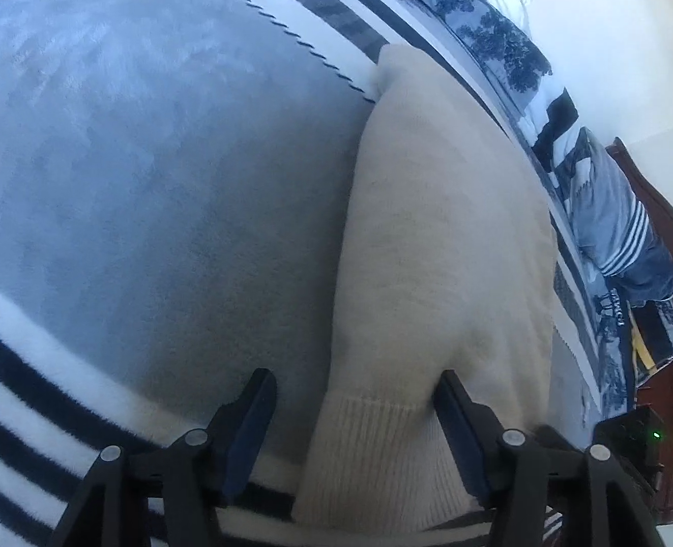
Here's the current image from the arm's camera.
Prompt: Say the depth of the spot at pixel [432, 496]. I need it in cm. Format: JSON
Response: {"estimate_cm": 9.3}

Prompt: How far is the spot at pixel [366, 289] from where the picture was taken (cm)? Format: JSON
Response: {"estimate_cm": 11.0}

Prompt: Estimate the camera's range to the spot at pixel [450, 437]. I need it in cm. Format: JSON
Response: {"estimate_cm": 8.5}

Prompt: distance the spot at pixel [432, 496] and the spot at pixel [617, 320]
I need it in cm. Format: JSON
Response: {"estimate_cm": 108.2}

Prompt: Along the viewing direction, how far away is the spot at pixel [469, 370] (cm)? Format: JSON
Response: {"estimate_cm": 12.0}

Prompt: Distance, the spot at pixel [479, 485] to the spot at pixel [469, 370] (cm)? Format: JSON
Response: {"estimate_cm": 6.8}

Prompt: how much behind the spot at pixel [479, 485] is the spot at pixel [617, 320]
I need it in cm. Format: JSON
Response: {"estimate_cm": 65.9}

Prompt: How far is the spot at pixel [366, 289] from the spot at pixel [273, 125] (cm)? Format: JSON
Response: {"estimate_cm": 9.1}

